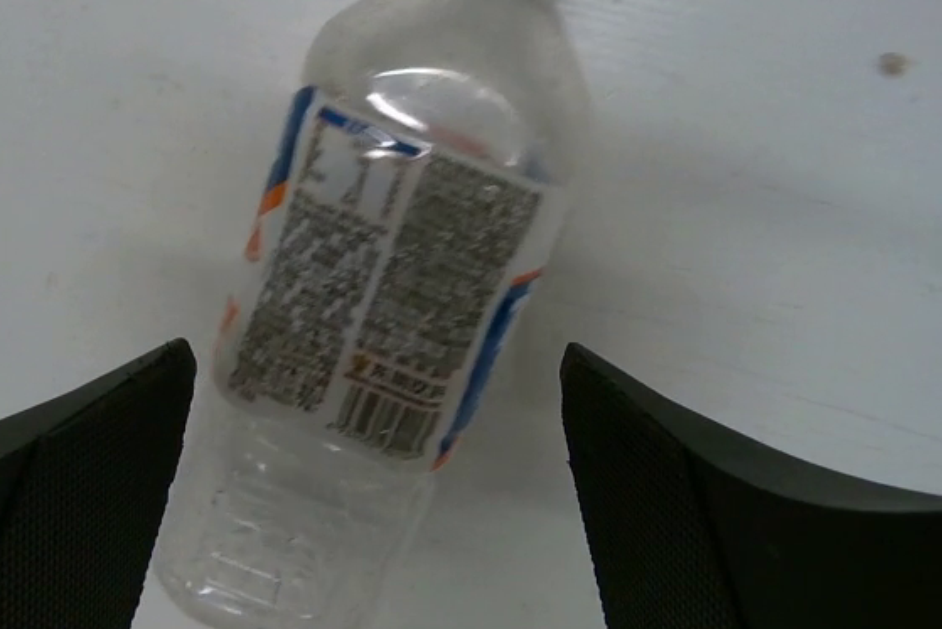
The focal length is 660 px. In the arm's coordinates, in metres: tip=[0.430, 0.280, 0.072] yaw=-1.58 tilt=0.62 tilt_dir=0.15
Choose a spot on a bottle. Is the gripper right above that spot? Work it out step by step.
Bottle: pixel (368, 292)
Where the gripper would land: (375, 358)
Error right in the picture ≈ -0.001 m
Error up in the picture ≈ 0.018 m
Picture right, in the arm's axes = (cos(yaw), sin(yaw)) = (cos(-1.58), sin(-1.58)) = (-0.009, -1.000)
Picture up, in the arm's axes = (-sin(yaw), cos(yaw)) = (1.000, -0.009)
Move = error right × picture right + error up × picture up = -0.001 × (-0.009, -1.000) + 0.018 × (1.000, -0.009) = (0.018, 0.001) m
New position = tip + move = (0.430, 0.280) + (0.018, 0.001) = (0.448, 0.281) m
Distance to move = √(0.018² + 0.001²) = 0.018 m
Lined up (within 0.02 m)? 0.018 < 0.02, so yes
